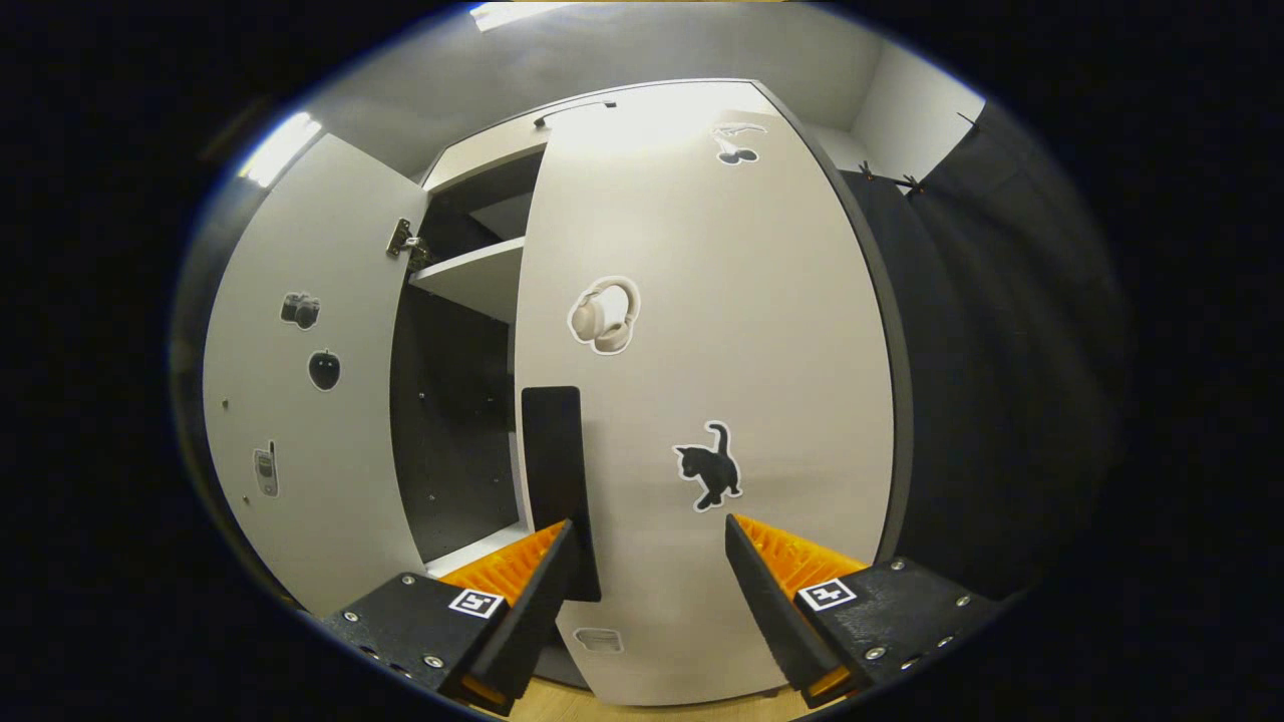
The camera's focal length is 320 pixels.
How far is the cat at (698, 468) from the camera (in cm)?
18.4
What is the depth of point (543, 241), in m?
0.215
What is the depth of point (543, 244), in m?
0.214
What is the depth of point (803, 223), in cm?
18.5
